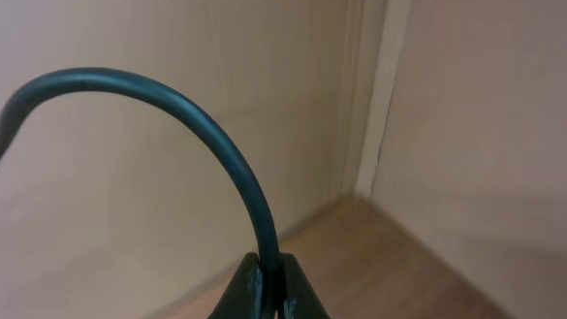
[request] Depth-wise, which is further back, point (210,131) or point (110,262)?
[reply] point (110,262)
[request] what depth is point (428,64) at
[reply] approx. 334 millimetres
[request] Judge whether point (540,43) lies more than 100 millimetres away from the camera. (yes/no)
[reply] yes
